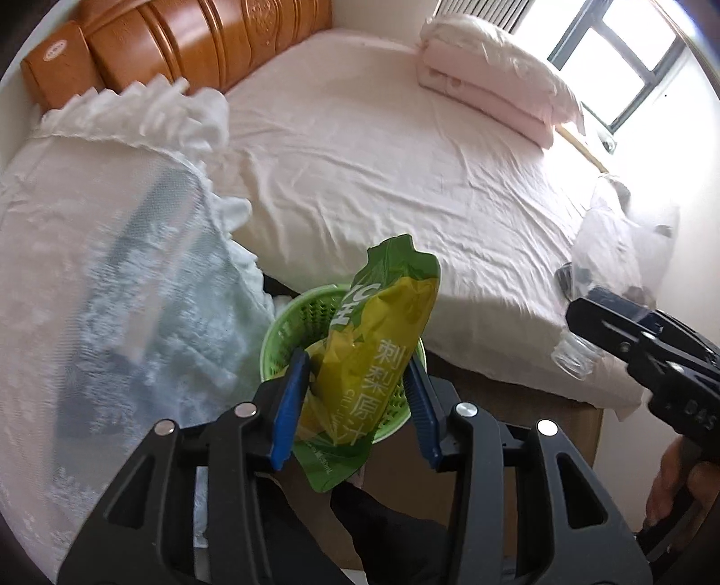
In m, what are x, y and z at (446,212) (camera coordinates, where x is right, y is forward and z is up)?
(0.216, 0.608, 0.190)

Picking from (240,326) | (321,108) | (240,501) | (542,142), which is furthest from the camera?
(542,142)

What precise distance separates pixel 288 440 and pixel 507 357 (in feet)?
2.32

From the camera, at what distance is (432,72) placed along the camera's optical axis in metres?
0.78

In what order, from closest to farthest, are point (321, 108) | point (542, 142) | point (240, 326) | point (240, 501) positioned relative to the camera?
point (240, 501) < point (240, 326) < point (321, 108) < point (542, 142)

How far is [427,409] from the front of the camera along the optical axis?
0.263 feet

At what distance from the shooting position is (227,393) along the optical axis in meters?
0.40

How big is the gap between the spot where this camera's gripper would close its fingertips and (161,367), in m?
0.21

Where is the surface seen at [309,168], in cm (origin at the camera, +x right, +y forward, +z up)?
(-10.2, 57.9, 28.4)

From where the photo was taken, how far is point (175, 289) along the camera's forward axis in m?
0.21

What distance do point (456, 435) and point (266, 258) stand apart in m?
0.51

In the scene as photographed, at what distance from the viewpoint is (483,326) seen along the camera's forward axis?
0.56 m

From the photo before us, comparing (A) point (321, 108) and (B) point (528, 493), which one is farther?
(A) point (321, 108)

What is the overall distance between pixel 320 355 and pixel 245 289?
0.28 metres

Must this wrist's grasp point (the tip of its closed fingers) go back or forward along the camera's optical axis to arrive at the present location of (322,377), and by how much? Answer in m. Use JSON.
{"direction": "back", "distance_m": 0.024}

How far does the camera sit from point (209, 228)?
0.794ft

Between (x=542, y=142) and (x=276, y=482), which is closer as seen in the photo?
(x=276, y=482)

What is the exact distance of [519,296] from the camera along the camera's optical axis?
1.804 feet

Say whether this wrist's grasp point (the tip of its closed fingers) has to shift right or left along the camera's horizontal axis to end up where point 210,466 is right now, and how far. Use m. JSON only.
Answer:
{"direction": "left", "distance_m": 0.034}

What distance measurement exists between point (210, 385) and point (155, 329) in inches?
6.75

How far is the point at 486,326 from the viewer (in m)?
0.56

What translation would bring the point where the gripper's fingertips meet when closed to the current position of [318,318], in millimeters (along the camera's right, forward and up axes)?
(-73, 427, -16)

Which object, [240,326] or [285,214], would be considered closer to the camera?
[240,326]

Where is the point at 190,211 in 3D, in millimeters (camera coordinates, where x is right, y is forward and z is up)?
(-145, 207, 73)

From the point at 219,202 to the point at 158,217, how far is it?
83mm

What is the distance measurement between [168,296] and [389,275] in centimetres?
19.7

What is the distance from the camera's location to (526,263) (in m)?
0.60
